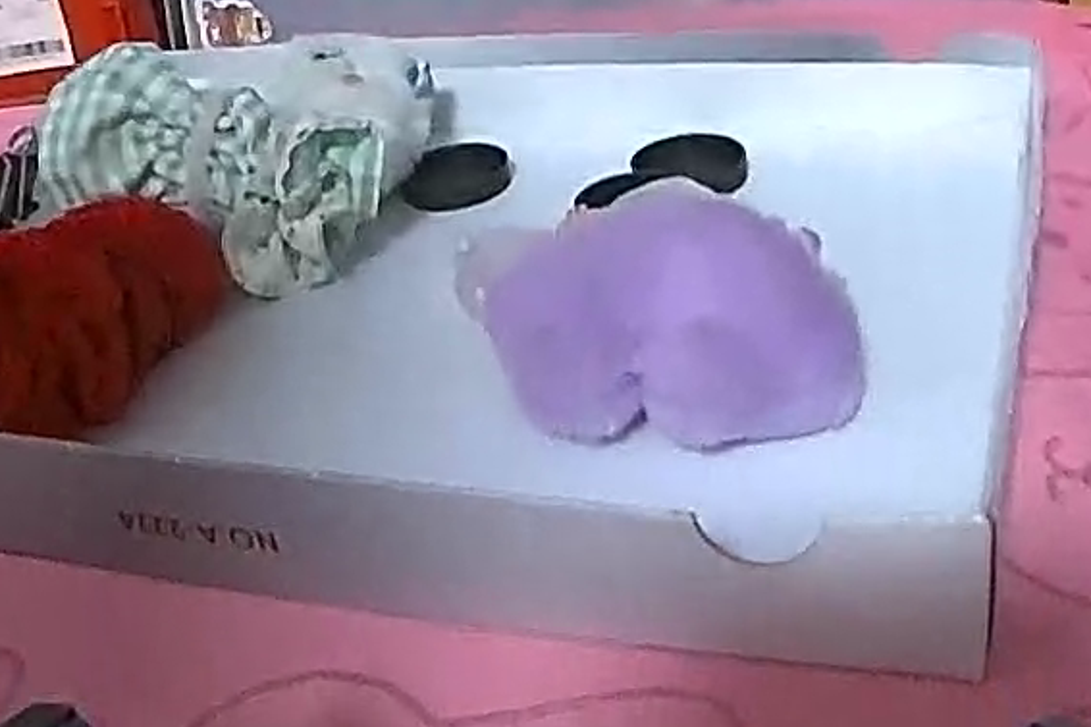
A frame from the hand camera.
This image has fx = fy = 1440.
Does the purple plush miss out on being the more distant of it and the small white tag at 0,24 from the lens?
yes
With left and right reversed by mistake, which of the purple plush or the small white tag at 0,24 would be picked as 'the one on the right'?
the small white tag
In a horizontally flipped print of this photo, which half, left or right, should you tell a friend to check for the small white tag at 0,24?
right
Sweeping sideways from the photo's centre, which direction gets you to the box at 268,494 before you hit the edge, right or left?
left
Flicking between left and right images of a stereo camera here, which would appear to jump less: the small white tag at 0,24 or the purple plush?
the small white tag
